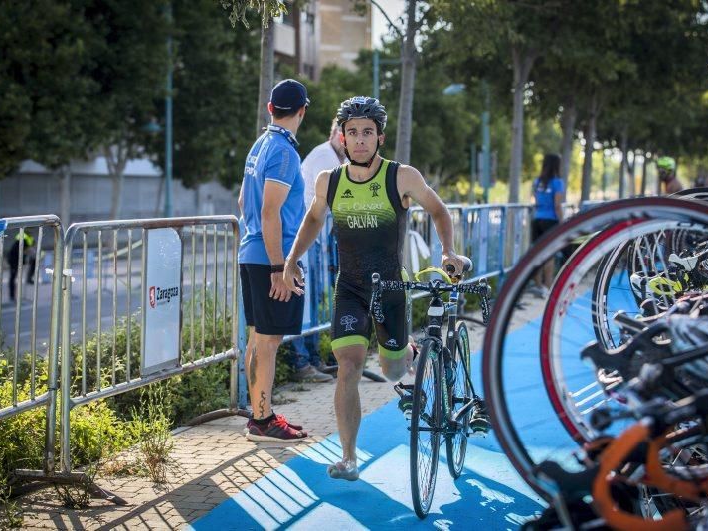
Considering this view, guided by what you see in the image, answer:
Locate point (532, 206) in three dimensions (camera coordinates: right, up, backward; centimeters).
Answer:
(283, 94, -1771)

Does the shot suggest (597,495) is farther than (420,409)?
No

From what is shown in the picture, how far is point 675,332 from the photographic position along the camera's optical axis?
3.18 m

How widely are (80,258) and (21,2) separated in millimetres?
21936

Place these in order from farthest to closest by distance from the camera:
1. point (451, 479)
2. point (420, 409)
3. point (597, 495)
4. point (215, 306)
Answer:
point (215, 306) → point (451, 479) → point (420, 409) → point (597, 495)

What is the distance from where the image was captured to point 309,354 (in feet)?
31.7

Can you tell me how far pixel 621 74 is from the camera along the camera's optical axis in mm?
26309

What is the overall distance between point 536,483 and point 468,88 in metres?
24.2

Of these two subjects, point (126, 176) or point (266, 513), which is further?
point (126, 176)

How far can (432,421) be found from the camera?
5.37 m

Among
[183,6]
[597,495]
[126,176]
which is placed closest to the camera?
[597,495]

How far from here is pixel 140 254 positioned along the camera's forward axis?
6.78m

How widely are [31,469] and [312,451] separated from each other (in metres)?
1.71

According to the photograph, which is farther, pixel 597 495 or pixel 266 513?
pixel 266 513

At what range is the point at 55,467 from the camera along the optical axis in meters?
5.85

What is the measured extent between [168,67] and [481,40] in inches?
771

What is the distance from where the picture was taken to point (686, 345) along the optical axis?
3142mm

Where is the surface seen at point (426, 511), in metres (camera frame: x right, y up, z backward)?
(0.35, -1.19, -5.39)

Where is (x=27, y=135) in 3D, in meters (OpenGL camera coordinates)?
(-8.33, 3.31, -28.73)

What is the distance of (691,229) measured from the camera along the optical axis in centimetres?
330

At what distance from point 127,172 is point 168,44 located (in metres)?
18.2

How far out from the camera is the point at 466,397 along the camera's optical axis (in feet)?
19.1

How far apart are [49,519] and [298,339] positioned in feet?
14.1
